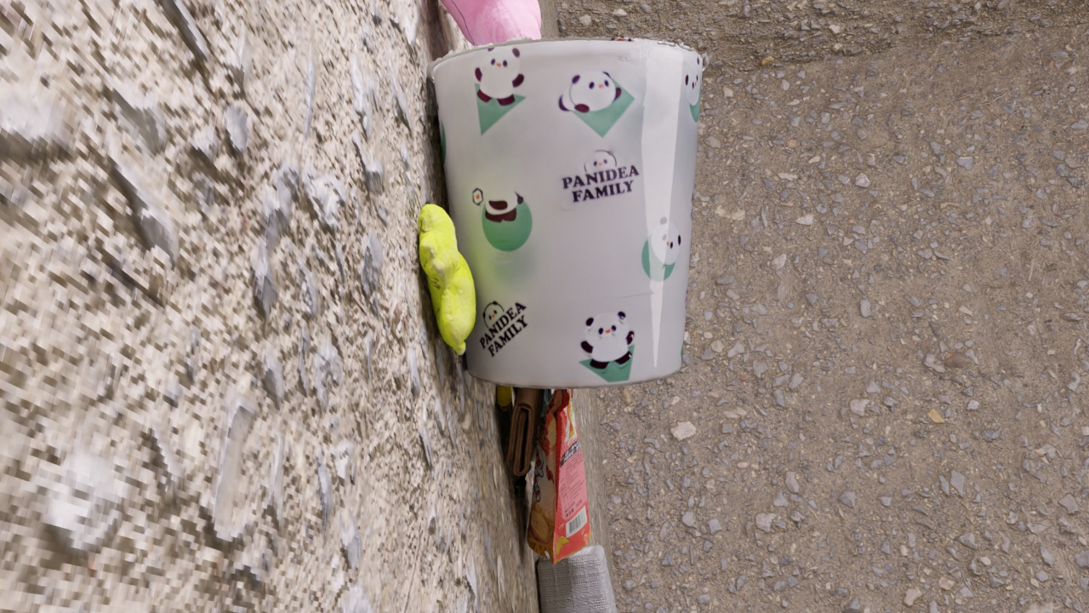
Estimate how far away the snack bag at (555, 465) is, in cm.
84.5
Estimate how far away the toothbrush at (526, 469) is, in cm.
92.4
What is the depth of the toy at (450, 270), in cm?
56.6
